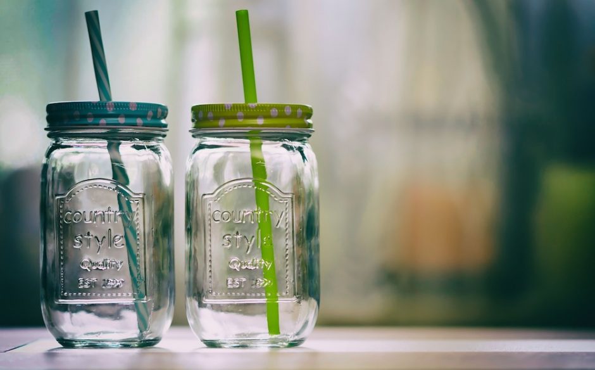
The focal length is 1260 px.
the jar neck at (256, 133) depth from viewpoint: 74 cm
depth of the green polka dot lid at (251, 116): 72 cm
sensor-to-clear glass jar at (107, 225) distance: 73 cm
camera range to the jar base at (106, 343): 72 cm
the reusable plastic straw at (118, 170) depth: 74 cm
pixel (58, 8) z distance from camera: 85 cm
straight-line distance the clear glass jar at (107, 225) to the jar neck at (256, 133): 10 cm
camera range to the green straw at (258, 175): 74 cm
